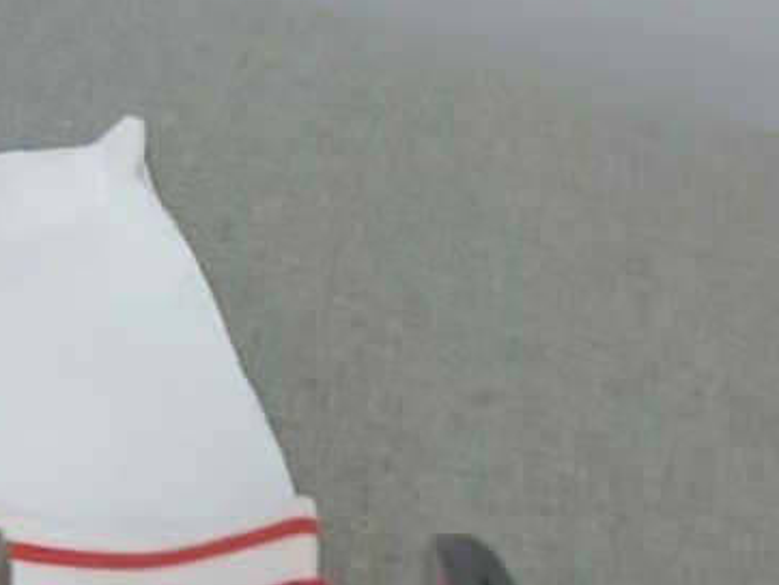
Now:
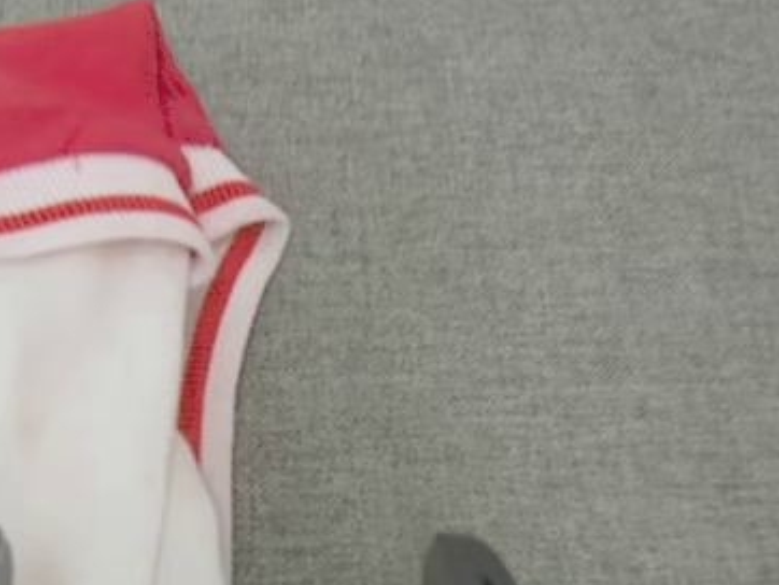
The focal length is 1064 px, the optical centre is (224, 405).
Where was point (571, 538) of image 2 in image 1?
out of view
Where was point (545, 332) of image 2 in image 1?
out of view
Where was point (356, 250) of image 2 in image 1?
out of view
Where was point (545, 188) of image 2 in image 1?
out of view
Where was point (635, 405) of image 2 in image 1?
out of view
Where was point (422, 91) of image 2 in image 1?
out of view
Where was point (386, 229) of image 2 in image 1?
out of view
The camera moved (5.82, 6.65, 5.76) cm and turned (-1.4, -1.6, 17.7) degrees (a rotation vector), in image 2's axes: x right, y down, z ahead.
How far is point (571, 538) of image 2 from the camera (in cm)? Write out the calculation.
In image 1: out of view, so can't triangulate
Depth ≈ 14.6 cm
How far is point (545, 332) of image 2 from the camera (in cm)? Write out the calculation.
In image 1: out of view, so can't triangulate
Depth ≈ 15.9 cm
